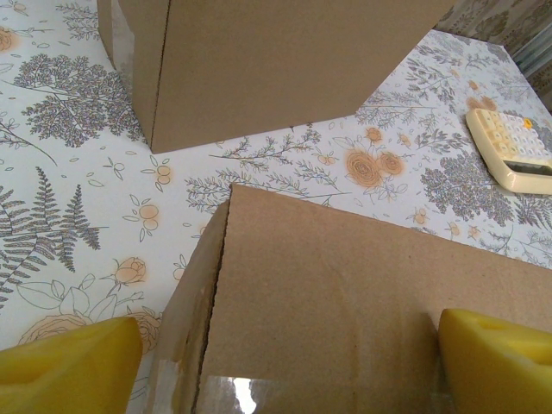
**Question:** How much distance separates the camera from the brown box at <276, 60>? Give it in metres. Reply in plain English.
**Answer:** Depth: 0.226 m.

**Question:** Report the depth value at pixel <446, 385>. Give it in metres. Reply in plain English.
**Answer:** Looks like 0.082 m.

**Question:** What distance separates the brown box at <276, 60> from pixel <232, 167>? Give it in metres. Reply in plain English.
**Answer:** It comes to 0.097 m.

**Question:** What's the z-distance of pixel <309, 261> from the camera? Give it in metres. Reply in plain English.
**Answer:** 0.082 m.

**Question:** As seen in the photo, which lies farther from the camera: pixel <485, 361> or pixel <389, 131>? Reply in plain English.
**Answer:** pixel <389, 131>

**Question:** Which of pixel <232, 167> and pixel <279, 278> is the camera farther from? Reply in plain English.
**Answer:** Pixel <232, 167> is the farther one.

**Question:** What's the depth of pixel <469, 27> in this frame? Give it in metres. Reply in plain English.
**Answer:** 0.595 m from the camera.

